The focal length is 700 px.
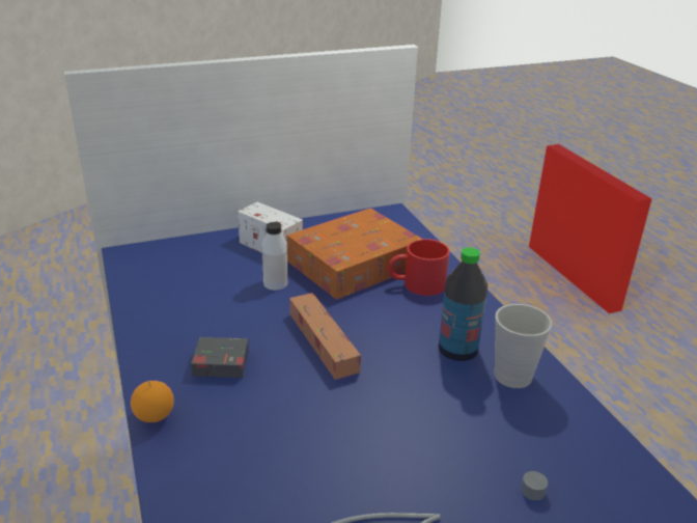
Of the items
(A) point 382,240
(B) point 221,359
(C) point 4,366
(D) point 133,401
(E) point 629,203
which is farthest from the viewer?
(E) point 629,203

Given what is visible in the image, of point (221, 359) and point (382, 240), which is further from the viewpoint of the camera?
point (382, 240)

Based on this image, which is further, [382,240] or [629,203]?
[629,203]

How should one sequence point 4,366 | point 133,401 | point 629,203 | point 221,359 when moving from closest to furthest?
point 133,401, point 221,359, point 4,366, point 629,203

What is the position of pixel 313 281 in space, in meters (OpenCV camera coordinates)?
(-0.070, 0.041, 1.406)

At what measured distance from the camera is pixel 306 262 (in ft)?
4.61

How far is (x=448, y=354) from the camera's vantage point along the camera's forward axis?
1204 mm

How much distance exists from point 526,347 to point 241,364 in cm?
45.2

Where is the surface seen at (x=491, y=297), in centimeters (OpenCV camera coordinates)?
(27.8, 7.0, 137.6)

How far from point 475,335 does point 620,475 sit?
309 millimetres

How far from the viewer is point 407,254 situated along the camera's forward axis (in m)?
1.37

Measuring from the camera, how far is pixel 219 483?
95.9 centimetres

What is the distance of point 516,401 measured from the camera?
3.674ft

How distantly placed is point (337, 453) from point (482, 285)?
35.7 cm

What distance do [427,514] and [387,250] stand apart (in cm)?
59.1

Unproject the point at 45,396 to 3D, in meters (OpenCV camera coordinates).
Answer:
(-1.058, 0.472, 2.428)

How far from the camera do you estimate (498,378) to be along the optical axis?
1.16m

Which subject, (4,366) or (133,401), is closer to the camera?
(133,401)

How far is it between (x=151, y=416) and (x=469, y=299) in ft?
1.72

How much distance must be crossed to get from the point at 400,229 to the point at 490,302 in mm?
245

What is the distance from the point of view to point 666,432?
2368mm

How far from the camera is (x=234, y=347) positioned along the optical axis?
117.4cm

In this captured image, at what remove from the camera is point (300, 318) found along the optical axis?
1254 millimetres
